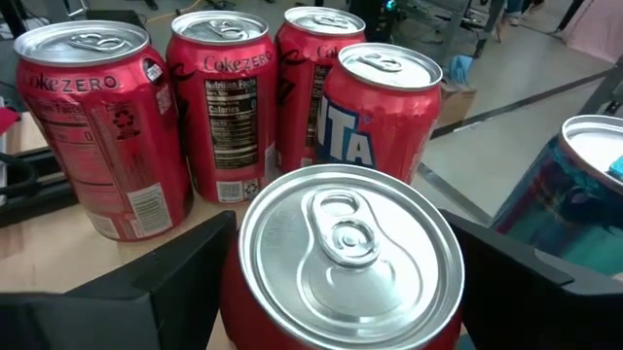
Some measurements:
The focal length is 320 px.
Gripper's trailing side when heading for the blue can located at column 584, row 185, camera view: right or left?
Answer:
left
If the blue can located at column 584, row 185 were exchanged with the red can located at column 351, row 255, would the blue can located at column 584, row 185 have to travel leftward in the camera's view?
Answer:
yes
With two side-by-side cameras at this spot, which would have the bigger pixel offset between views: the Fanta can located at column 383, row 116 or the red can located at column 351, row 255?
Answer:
the red can
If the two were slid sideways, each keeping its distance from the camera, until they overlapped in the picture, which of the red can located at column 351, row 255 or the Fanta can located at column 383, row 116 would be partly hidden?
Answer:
the Fanta can
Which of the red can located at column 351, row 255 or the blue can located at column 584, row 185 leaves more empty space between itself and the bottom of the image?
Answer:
the blue can
